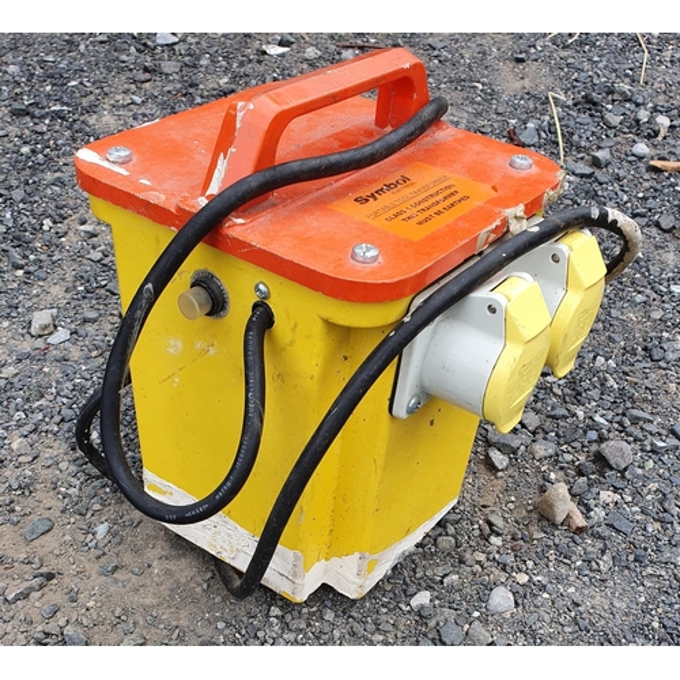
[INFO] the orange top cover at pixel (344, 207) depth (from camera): 730 millimeters
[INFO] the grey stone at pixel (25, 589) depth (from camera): 870 millimeters
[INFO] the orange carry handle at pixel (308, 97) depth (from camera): 714 millimeters
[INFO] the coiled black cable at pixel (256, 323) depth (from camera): 705 millimeters
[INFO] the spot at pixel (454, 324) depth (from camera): 720 millimeters
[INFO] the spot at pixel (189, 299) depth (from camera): 723 millimeters
